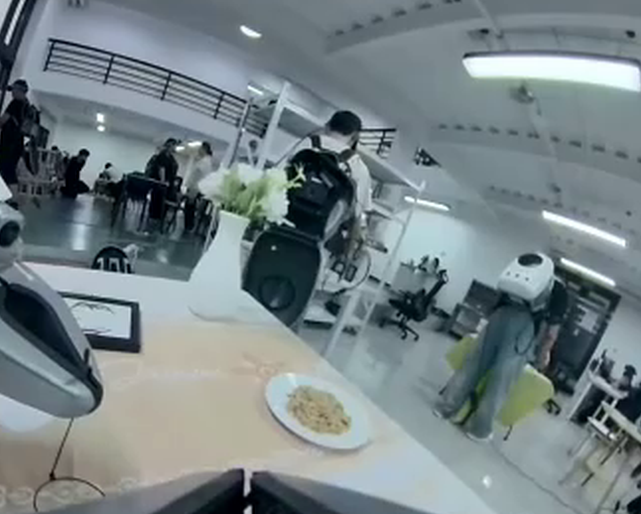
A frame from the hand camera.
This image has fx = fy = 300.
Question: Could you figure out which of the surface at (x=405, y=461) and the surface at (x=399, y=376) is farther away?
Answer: The surface at (x=399, y=376).

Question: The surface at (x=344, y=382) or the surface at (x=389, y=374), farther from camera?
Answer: The surface at (x=389, y=374).

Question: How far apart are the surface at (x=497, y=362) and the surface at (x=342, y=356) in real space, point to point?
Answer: 145 cm.

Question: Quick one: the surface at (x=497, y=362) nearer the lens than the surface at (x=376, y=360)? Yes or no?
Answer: Yes.

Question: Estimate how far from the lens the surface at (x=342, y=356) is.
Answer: 299 cm.

